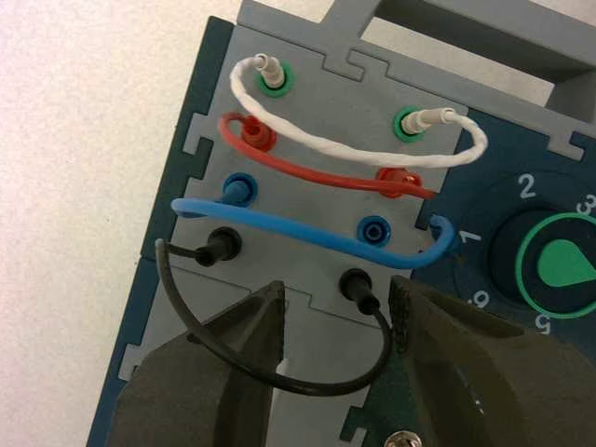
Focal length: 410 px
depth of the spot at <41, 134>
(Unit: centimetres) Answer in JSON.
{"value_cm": 24.5}
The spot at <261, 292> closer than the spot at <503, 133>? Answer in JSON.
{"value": true}
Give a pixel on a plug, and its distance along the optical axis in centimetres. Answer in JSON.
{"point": [358, 291], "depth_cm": 16.1}
